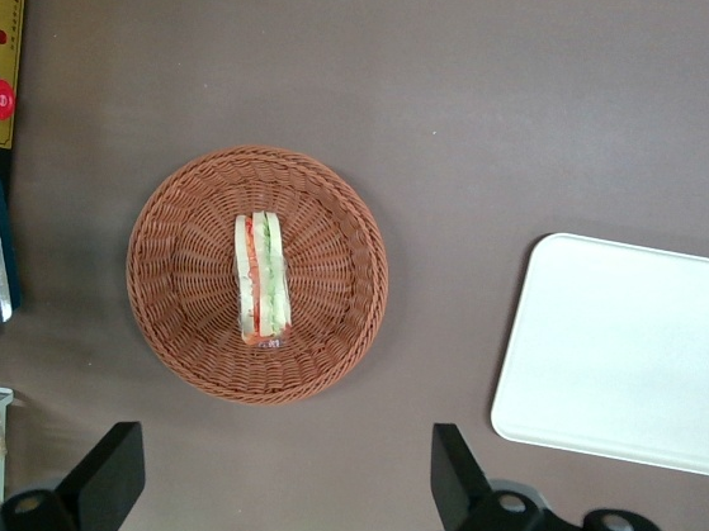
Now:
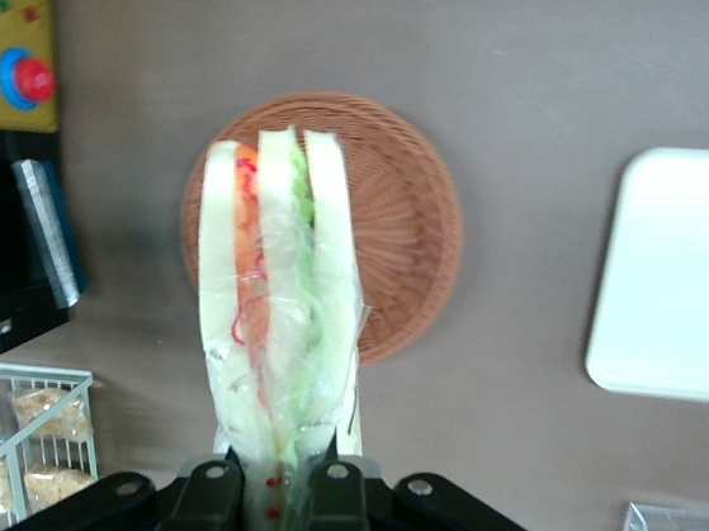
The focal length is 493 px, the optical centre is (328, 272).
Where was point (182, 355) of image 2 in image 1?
[110, 379]
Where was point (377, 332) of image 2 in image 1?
[305, 372]
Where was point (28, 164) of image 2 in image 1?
out of view
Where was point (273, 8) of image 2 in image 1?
[238, 65]
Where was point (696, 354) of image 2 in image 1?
[582, 412]
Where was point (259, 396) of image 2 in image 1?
moved
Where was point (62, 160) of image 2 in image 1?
[12, 176]
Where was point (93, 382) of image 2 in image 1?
[13, 400]
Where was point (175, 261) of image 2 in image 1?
[116, 286]
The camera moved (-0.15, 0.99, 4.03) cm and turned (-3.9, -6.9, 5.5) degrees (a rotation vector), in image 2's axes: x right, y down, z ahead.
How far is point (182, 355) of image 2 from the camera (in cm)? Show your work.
Match in image 1: (110, 379)
Lens distortion: small
Corrected for the turn = (110, 379) rotated by (3.9, 6.9, -5.5) degrees = (189, 357)
Disparity in x = 189 - 182 = 7 px, too small to triangulate
Depth by eye ≈ 63.9 cm
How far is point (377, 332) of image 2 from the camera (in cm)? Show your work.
Match in image 1: (305, 372)
Lens distortion: small
Corrected for the turn = (305, 372) rotated by (3.9, 6.9, -5.5) degrees = (372, 337)
Disparity in x = 372 - 377 = -5 px, too small to triangulate
Depth by eye ≈ 54.4 cm
